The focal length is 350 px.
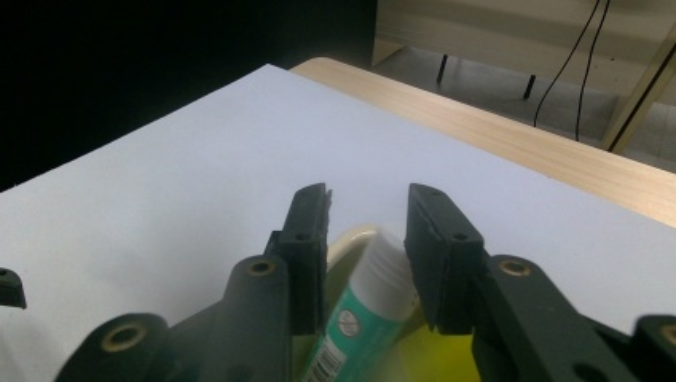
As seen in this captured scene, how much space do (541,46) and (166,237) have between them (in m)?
1.373

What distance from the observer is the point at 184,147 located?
1.242 ft

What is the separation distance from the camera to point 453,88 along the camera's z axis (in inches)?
67.62

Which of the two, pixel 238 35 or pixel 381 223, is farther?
pixel 238 35

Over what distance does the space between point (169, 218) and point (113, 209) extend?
0.200ft

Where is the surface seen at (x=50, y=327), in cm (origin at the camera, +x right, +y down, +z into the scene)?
(-19.9, 9.5, 23.9)

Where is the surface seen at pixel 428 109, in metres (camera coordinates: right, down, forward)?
(0.114, -0.103, 0.436)

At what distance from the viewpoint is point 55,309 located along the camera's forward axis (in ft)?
0.813

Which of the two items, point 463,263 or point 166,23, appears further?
point 166,23

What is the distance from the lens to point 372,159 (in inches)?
13.44

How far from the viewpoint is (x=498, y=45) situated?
1.300 m

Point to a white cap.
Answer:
(383, 272)

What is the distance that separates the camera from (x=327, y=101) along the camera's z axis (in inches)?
16.77

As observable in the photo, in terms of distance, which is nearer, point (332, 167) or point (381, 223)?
point (381, 223)

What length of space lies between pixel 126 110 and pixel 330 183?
2.464 feet

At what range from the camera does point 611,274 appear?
0.237m

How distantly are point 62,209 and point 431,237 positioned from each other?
0.369 m

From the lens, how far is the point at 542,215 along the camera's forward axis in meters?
0.278
